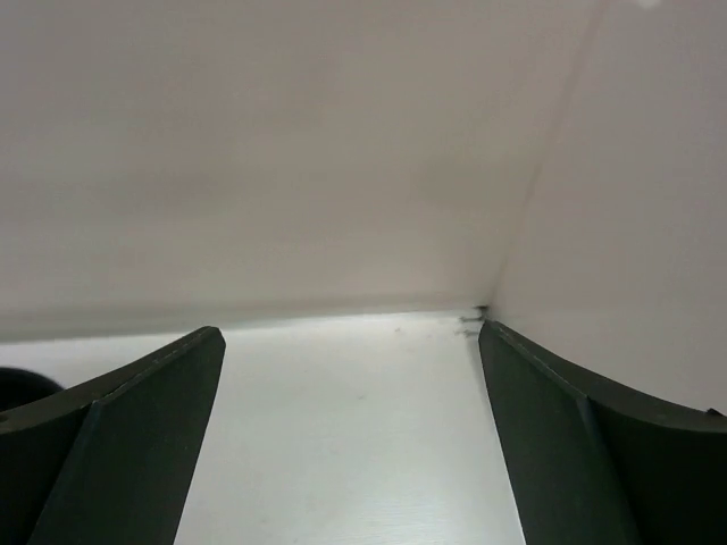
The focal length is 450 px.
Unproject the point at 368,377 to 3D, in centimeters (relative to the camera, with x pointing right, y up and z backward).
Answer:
(0.4, -15.8, -70.1)

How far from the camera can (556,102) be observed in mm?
527

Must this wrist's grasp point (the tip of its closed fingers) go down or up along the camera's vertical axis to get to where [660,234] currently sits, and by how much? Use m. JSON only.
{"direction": "up", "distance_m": 0.057}

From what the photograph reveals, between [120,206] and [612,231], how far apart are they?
589 mm

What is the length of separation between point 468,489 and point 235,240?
467 mm

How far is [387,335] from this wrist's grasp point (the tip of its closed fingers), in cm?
61.2

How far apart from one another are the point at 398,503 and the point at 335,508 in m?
0.081

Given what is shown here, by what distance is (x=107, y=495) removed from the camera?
0.084 metres

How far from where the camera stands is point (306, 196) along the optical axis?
595mm

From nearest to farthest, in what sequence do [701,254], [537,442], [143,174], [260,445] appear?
[537,442], [701,254], [143,174], [260,445]

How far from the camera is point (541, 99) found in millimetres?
523

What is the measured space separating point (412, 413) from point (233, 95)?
486mm

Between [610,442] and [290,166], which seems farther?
[290,166]

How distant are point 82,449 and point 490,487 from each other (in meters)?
0.616

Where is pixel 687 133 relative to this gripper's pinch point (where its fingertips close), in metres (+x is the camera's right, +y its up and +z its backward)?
(0.275, 0.139, -0.223)

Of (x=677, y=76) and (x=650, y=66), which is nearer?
(x=677, y=76)

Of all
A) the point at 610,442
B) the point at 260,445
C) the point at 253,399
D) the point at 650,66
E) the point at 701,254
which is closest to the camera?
the point at 610,442

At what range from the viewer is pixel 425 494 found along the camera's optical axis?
1.925 feet

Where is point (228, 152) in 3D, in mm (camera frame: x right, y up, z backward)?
(-164, 147, -535)

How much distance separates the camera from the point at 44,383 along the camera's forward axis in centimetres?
38.4

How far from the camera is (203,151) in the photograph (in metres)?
0.531

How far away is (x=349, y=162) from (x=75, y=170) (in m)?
0.329

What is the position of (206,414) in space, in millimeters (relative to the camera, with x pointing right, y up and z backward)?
(-48, -42, -135)

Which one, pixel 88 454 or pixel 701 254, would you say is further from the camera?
pixel 701 254

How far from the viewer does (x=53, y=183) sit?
0.544 m

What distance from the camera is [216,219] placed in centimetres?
60.9

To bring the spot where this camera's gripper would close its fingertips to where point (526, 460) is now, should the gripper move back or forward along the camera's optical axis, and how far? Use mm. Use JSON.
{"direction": "back", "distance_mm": 41}
